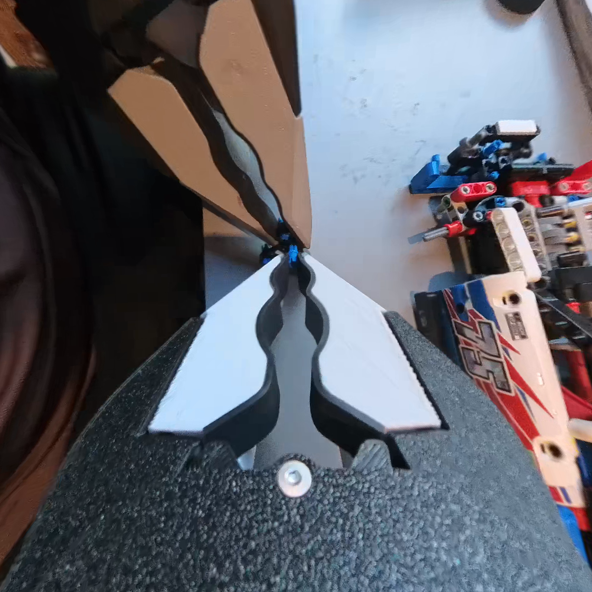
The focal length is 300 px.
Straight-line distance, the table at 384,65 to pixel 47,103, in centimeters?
Approximately 27.9cm.

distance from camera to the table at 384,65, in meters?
0.203m.

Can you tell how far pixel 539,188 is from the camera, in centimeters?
Around 17.0cm.

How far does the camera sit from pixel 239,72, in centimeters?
Maybe 10.5cm.

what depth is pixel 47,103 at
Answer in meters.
It's roughly 0.251m from the lens.

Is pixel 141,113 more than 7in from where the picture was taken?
No

